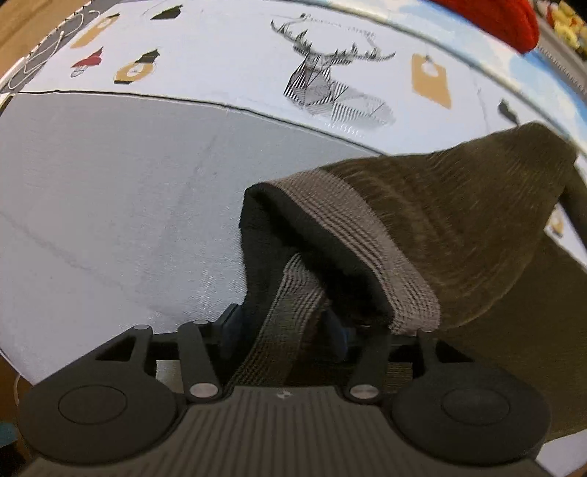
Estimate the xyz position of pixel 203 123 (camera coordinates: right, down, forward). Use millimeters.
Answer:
(-89, -130, 265)

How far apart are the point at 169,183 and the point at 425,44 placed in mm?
469

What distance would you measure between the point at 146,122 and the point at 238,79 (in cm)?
12.2

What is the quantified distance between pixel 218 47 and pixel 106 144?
21.1 cm

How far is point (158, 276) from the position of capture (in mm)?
216

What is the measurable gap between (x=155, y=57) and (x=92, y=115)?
0.437ft

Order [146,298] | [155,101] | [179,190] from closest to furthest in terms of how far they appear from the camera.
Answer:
[146,298]
[179,190]
[155,101]

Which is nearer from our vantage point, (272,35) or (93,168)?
(93,168)

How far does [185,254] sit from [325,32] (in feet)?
1.26

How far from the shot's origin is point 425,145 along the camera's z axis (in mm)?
264

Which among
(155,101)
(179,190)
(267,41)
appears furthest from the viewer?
(267,41)

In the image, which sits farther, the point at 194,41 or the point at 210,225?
the point at 194,41

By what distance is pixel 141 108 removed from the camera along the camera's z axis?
0.27 m

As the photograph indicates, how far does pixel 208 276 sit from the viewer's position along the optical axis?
217 millimetres

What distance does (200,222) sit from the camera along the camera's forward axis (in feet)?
0.76

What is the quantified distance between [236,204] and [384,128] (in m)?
0.18

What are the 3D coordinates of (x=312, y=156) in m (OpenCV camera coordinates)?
(0.026, -0.085, 0.253)

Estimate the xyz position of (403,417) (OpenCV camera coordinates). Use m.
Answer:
(0.026, 0.039, 0.048)

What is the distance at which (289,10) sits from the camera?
0.35 m

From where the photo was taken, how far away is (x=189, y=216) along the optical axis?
232 mm

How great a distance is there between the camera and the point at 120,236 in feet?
0.74

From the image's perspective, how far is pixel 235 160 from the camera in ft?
0.82
